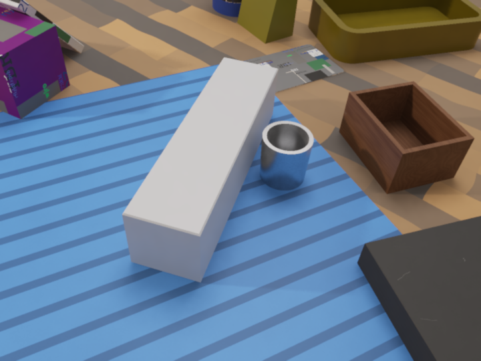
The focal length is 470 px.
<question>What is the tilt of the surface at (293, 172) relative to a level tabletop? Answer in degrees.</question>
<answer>88</answer>
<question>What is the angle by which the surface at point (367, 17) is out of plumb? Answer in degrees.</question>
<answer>90</answer>
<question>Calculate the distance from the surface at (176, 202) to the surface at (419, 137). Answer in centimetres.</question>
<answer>20</answer>
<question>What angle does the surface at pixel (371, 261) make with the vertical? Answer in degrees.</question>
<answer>1</answer>
